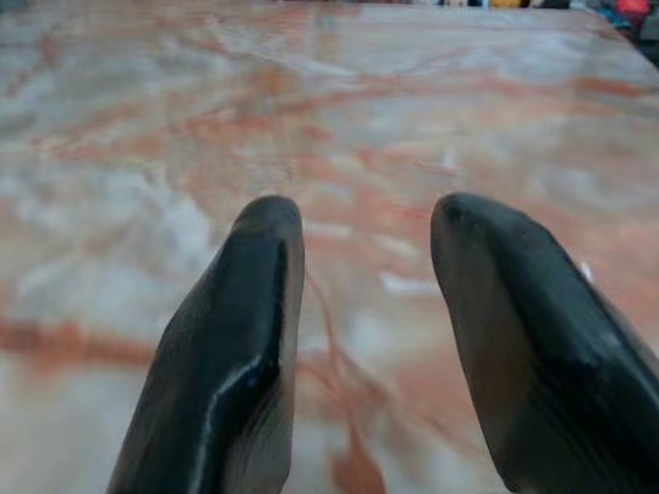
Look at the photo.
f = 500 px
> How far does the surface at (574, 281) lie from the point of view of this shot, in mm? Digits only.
66
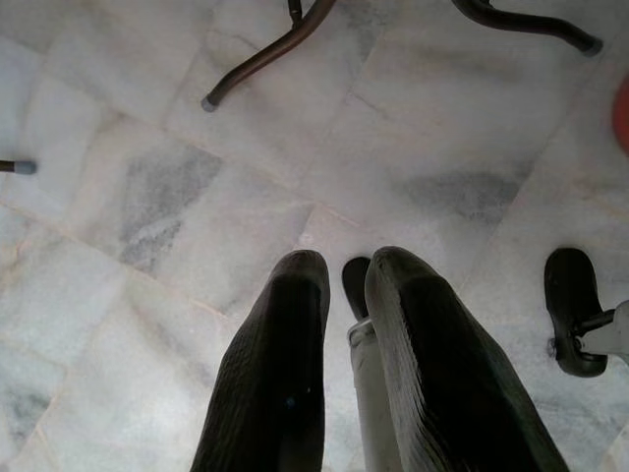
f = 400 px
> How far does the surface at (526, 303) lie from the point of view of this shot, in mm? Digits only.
624
